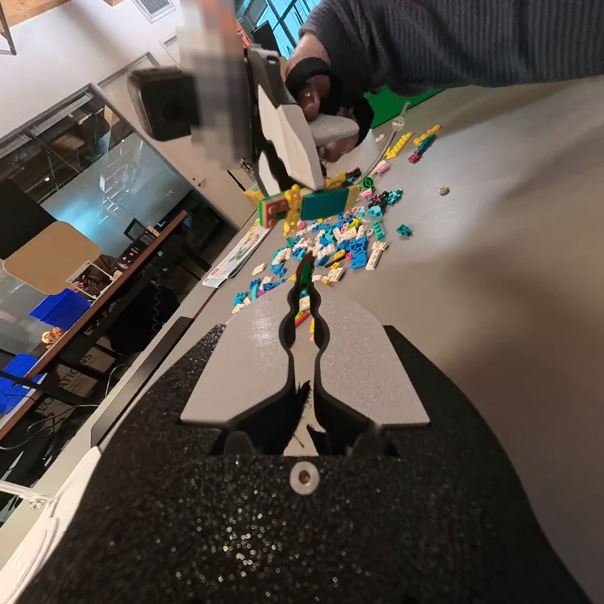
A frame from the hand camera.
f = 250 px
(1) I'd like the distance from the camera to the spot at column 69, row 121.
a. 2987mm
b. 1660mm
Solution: a
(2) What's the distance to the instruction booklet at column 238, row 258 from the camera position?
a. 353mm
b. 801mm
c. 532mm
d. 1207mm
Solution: c
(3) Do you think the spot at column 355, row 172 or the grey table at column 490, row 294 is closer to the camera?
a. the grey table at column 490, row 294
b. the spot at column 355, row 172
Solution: a
